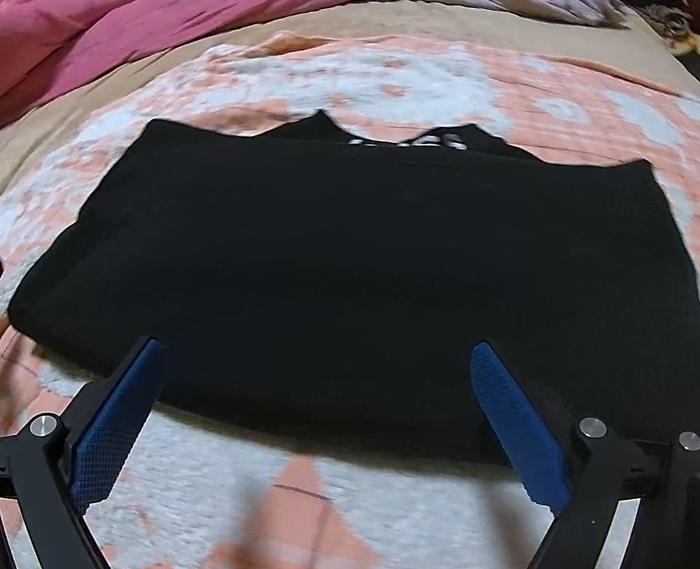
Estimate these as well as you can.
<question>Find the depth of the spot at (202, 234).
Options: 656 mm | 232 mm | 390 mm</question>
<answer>232 mm</answer>
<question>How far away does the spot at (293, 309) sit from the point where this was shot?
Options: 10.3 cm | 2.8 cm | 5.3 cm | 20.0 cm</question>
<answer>20.0 cm</answer>
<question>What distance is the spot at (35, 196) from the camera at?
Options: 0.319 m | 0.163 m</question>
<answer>0.319 m</answer>
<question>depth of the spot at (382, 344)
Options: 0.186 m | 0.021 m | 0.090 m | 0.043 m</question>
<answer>0.186 m</answer>
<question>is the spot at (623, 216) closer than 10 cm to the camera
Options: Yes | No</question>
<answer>No</answer>
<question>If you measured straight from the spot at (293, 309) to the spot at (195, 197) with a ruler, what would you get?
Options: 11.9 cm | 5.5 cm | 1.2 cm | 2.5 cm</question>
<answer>11.9 cm</answer>
